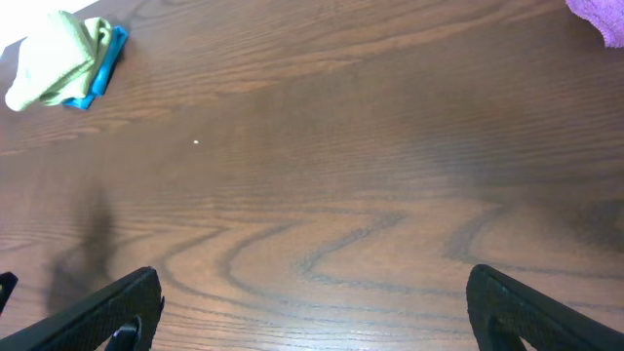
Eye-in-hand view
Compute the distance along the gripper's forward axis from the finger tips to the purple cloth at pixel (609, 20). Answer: Roughly 0.21 metres
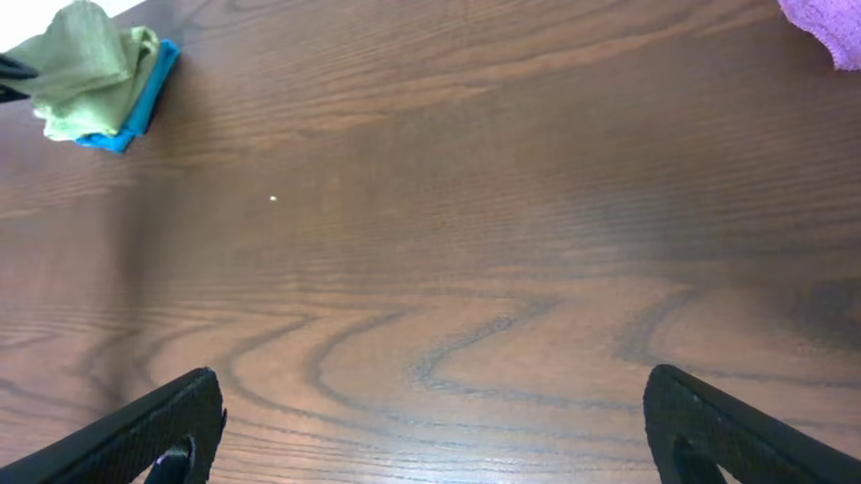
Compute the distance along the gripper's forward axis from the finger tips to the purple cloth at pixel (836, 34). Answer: Roughly 0.21 metres
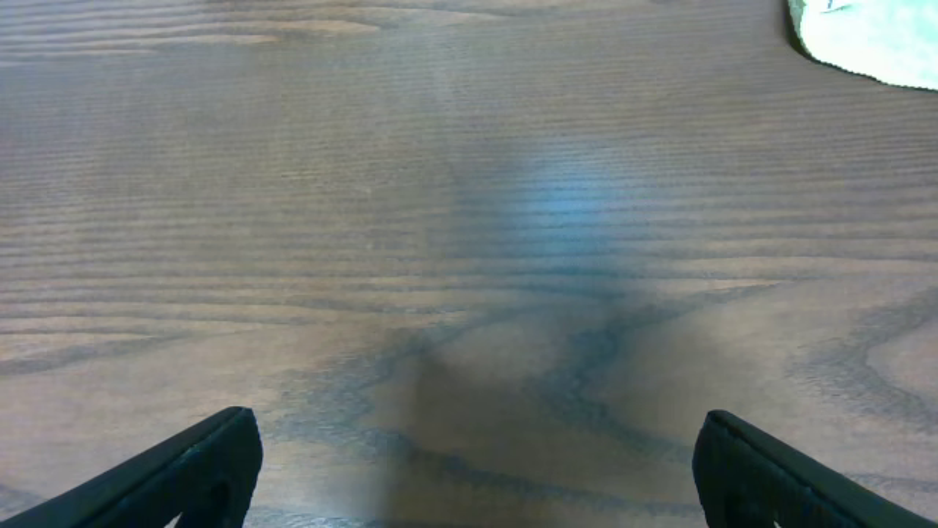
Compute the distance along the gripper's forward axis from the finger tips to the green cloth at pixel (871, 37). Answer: Roughly 0.21 metres
